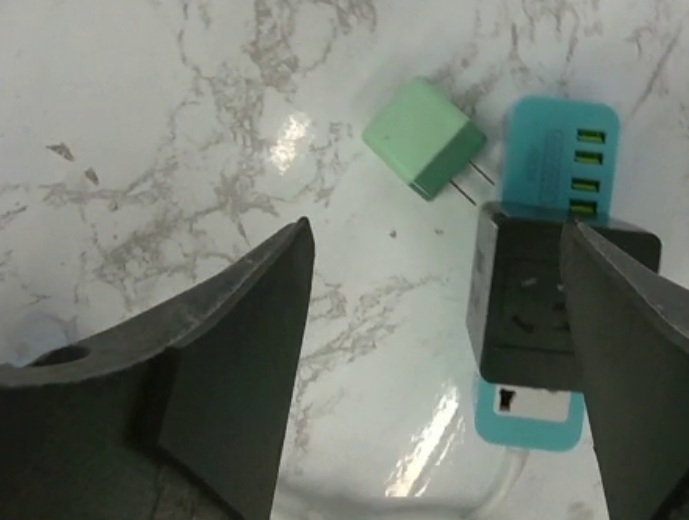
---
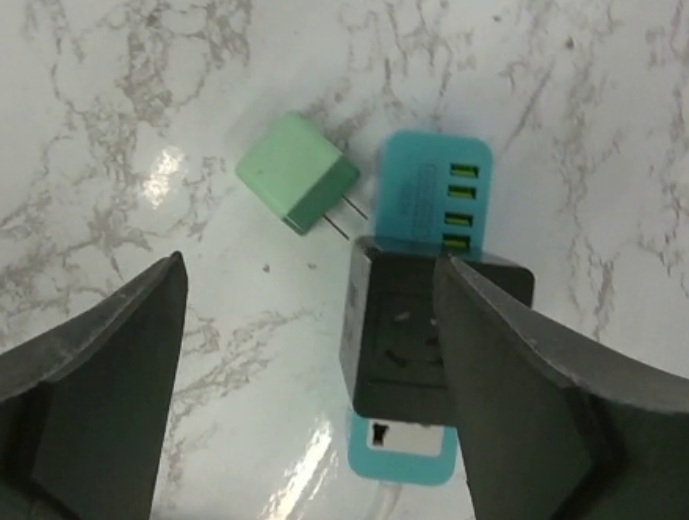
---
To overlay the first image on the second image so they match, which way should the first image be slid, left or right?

left

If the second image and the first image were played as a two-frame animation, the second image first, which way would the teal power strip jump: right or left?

right

